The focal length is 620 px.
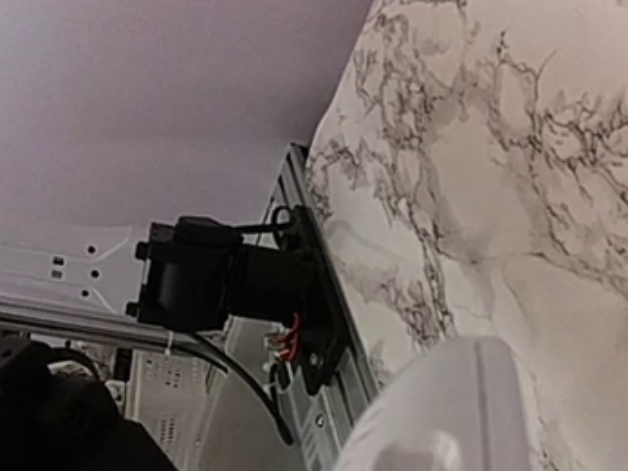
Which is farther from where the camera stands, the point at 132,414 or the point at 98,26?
the point at 132,414

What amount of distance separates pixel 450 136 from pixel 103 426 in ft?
0.953

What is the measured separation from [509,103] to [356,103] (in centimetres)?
23.5

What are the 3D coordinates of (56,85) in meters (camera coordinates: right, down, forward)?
(-0.274, -0.161, 0.613)

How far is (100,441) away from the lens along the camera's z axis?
13.2cm

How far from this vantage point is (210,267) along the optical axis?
471 millimetres

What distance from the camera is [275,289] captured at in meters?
0.500

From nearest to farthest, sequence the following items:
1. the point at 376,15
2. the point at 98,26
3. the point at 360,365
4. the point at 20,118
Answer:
the point at 360,365
the point at 376,15
the point at 98,26
the point at 20,118

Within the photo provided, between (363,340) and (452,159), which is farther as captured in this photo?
(363,340)

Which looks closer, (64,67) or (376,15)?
(376,15)

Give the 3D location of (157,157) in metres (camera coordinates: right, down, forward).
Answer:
(-0.176, -0.088, 0.684)

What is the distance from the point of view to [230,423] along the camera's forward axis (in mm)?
728

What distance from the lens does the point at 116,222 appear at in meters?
0.728

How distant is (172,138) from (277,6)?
18.3 centimetres

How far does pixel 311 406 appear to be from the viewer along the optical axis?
0.485m

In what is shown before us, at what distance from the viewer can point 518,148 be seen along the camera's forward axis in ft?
0.989

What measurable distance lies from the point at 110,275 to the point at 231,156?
277 millimetres

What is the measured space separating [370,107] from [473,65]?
0.148 metres

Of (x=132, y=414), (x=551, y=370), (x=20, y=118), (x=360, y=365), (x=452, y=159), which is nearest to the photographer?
(x=551, y=370)

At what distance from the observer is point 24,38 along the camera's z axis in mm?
576

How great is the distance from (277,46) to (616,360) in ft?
1.655

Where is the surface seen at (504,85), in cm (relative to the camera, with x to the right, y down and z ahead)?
(10.2, -8.4, 32.4)

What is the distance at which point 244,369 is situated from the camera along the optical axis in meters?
0.699
